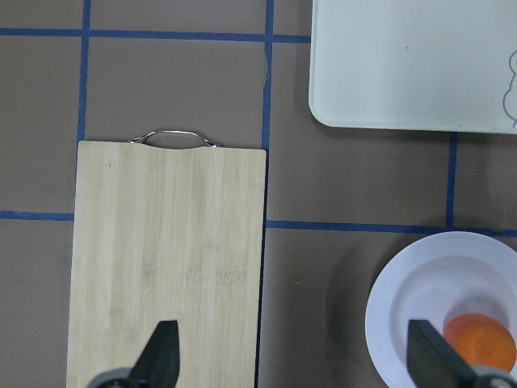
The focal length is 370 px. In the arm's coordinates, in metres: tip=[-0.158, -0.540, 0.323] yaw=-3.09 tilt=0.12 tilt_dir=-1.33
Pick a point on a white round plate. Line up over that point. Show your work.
White round plate: pixel (451, 274)
Going straight down, the gripper lands at: (276, 242)
Gap right in the image ~ 0.219 m
Gap up in the image ~ -0.040 m
Image right, in the arm's axes = (cos(yaw), sin(yaw)) = (cos(-3.09), sin(-3.09)) = (-0.999, -0.052)
Image up, in the arm's axes = (-sin(yaw), cos(yaw)) = (0.052, -0.999)
Move = gap right * image right + gap up * image up = 0.219 * (-0.999, -0.052) + (-0.040) * (0.052, -0.999) = (-0.221, 0.029) m
Target = tip + move = (-0.158, -0.540) + (-0.221, 0.029) = (-0.379, -0.511) m
Distance to move = sqrt((-0.221)**2 + 0.029**2) = 0.223 m
Lined up to begin with (within 0.02 m)? 0.223 >= 0.02, so no
